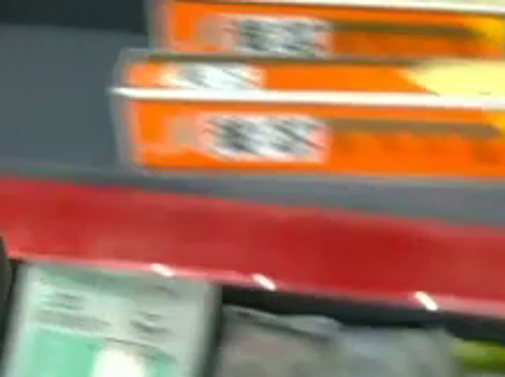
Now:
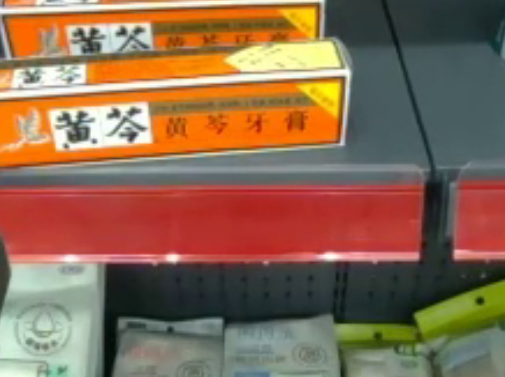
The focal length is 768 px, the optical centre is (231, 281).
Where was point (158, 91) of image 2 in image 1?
[332, 107]
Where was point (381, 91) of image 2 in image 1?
out of view
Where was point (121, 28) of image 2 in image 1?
[294, 24]
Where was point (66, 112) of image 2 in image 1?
[224, 118]
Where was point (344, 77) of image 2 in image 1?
out of view
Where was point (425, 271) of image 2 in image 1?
out of view
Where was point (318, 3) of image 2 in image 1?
out of view
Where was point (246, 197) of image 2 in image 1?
[415, 235]
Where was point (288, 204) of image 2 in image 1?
[461, 248]
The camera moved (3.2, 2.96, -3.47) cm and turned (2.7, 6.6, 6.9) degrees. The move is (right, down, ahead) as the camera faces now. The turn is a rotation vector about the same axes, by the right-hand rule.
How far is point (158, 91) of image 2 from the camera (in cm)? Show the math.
Same point in image 1: (332, 107)
Lens distortion: small
Corrected for the turn = (332, 107) rotated by (-2.7, -6.6, -6.9) degrees = (224, 140)
Parallax in x = 224 - 158 = 66 px
Pixels from centre = 224 - 231 = -7 px
Depth = (focal length · move right - pixels from centre · move ahead) / parallax = (768 · 3.2 - (-7) · (-3.47)) / 66 = (2457.6 - 24.29) / 66 = 2433.31 / 66 = 36.9 cm
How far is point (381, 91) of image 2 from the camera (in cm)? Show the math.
Same point in image 1: out of view, so can't triangulate
Depth by eye ≈ 44.0 cm
